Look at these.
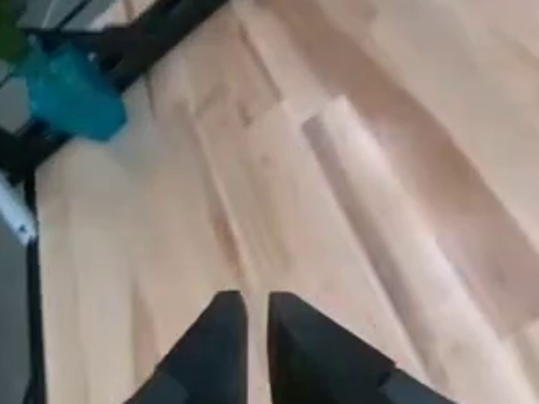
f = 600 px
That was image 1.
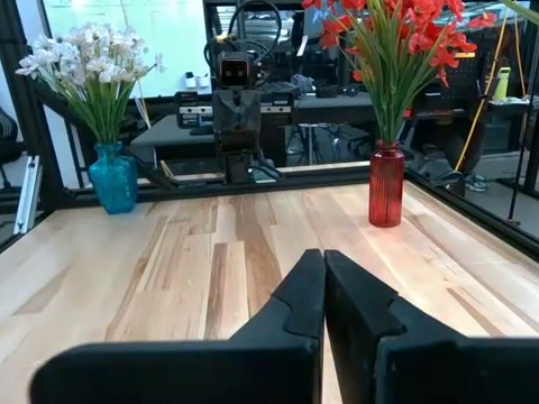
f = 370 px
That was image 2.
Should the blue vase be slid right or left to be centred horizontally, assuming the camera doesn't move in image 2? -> right
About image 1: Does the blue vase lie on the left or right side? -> left
